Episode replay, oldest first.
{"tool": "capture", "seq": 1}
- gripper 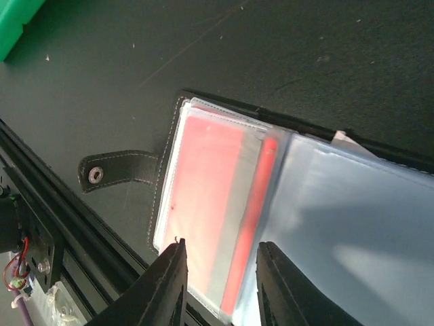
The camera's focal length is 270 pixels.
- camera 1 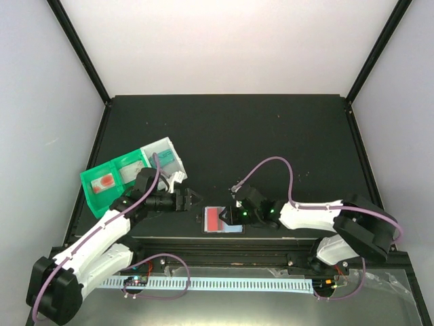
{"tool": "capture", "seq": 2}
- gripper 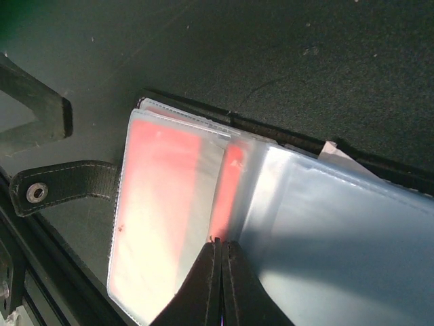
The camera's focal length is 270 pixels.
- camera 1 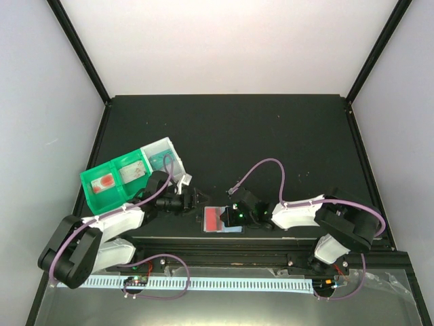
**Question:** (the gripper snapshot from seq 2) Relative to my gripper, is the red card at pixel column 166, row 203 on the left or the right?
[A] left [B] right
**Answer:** [A]

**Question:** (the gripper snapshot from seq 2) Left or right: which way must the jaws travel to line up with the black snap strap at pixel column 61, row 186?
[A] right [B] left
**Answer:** [B]

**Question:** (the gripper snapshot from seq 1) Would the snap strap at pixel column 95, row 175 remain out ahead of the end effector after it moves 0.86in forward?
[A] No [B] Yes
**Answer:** [B]

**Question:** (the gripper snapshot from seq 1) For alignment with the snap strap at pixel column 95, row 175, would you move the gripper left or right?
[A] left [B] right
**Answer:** [A]

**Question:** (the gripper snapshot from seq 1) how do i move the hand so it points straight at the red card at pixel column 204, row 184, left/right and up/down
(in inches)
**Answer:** Left: 0.3in; up: 0.1in

